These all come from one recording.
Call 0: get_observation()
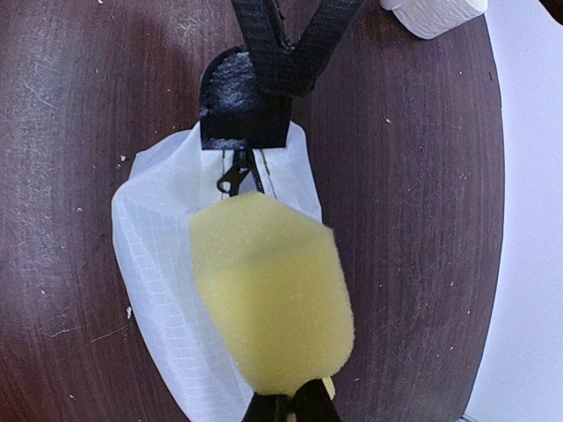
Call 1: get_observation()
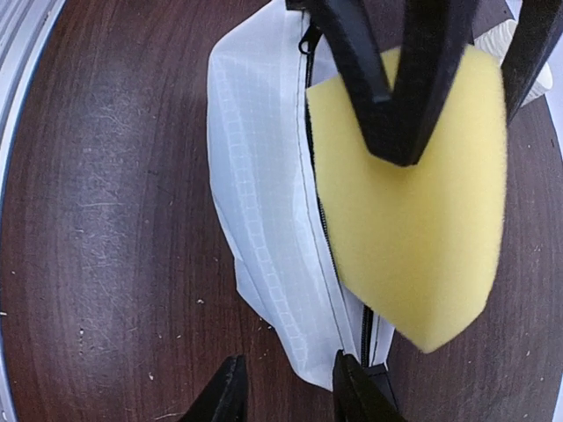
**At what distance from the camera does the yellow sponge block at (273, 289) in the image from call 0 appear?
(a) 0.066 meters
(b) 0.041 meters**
a

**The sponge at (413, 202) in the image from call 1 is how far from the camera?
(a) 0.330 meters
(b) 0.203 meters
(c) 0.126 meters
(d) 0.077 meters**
d

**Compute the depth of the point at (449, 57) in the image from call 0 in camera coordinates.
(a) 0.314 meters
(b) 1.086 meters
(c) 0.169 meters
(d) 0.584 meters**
a

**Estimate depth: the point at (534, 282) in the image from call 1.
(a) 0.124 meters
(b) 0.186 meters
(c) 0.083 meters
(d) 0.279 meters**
d

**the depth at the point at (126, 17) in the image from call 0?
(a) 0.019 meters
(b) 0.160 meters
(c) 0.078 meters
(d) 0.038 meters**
b

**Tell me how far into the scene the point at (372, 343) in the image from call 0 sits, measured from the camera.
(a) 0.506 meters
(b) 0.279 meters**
b

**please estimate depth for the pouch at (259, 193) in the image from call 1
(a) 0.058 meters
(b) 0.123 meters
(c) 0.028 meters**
b

